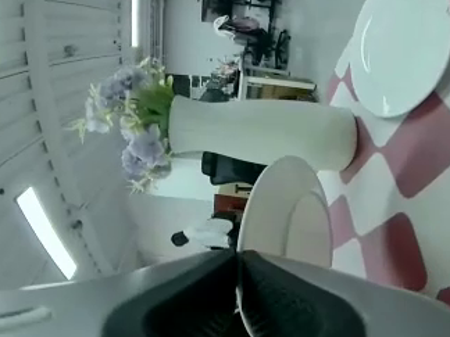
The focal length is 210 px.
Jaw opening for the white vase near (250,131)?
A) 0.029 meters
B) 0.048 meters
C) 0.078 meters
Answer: C
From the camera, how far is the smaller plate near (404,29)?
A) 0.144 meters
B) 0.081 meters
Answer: A
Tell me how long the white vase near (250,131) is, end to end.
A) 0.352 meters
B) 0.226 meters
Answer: B
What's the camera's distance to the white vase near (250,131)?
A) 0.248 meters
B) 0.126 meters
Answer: A
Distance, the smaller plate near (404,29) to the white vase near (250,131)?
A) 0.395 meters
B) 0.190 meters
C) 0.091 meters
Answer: B
